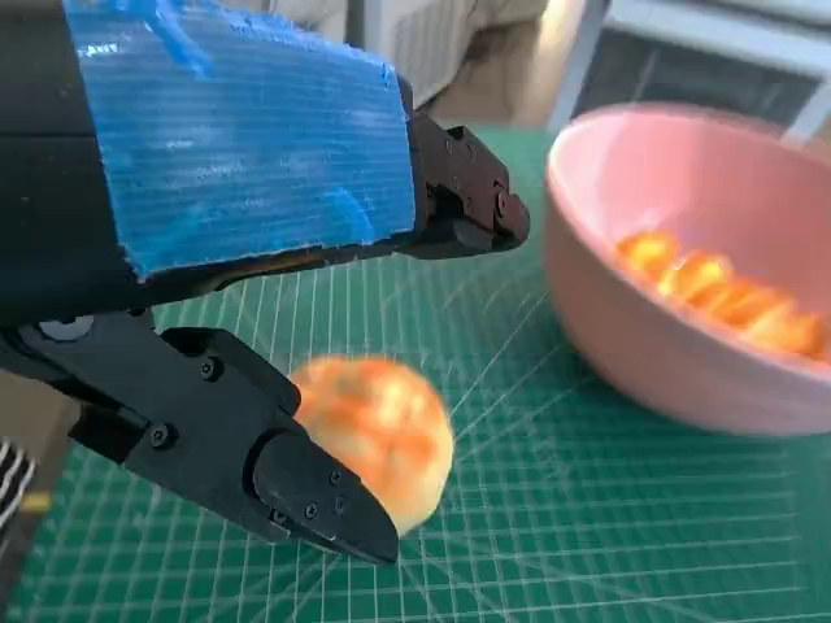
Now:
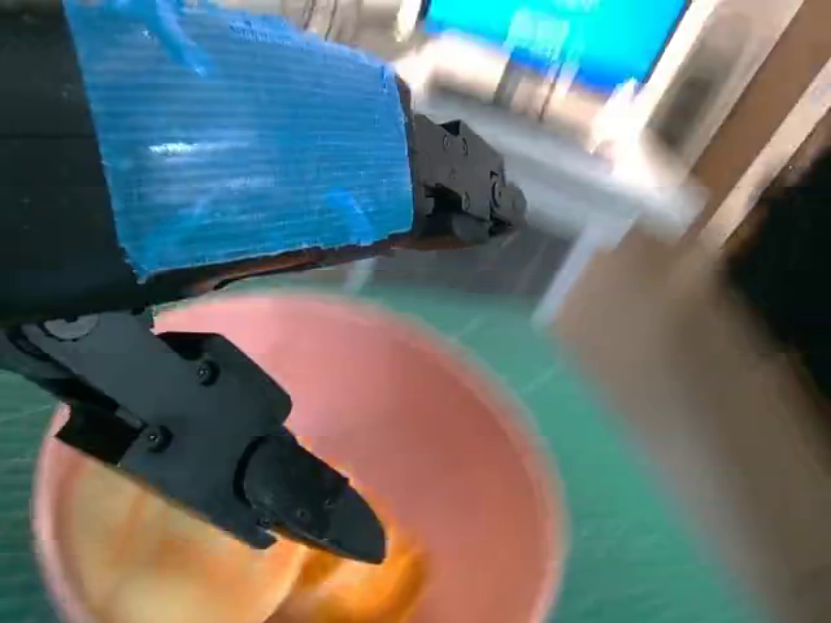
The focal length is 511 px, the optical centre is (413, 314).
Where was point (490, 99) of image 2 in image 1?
out of view
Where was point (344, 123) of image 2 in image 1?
moved
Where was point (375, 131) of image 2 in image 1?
moved
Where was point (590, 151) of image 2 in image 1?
out of view
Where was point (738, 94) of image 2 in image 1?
out of view
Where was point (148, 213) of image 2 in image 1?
on the gripper
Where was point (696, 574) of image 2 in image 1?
out of view
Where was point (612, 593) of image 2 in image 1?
out of view
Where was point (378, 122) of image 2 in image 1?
moved
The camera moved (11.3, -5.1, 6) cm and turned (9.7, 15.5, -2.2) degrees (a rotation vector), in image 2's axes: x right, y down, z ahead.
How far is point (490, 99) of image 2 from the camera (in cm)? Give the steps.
In image 1: out of view, so can't triangulate
Estimated depth ~ 102.3 cm
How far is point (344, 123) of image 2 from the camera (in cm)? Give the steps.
In image 1: it moved, so can't triangulate
Estimated depth ~ 7.2 cm
